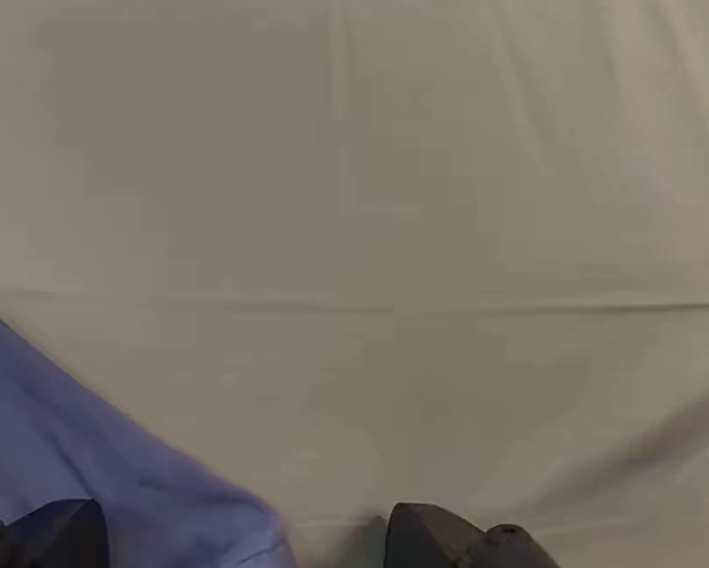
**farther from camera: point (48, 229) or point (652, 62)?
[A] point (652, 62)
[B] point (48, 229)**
[A] point (652, 62)

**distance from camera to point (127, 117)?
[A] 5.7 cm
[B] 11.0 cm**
[B] 11.0 cm

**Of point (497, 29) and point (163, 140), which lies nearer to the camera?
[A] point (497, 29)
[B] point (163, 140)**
[B] point (163, 140)

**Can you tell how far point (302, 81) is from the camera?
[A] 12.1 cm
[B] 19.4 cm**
[A] 12.1 cm

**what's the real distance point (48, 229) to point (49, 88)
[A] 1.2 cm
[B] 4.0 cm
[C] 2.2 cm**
[B] 4.0 cm

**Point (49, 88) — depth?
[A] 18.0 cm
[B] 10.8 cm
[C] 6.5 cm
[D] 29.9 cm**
[B] 10.8 cm

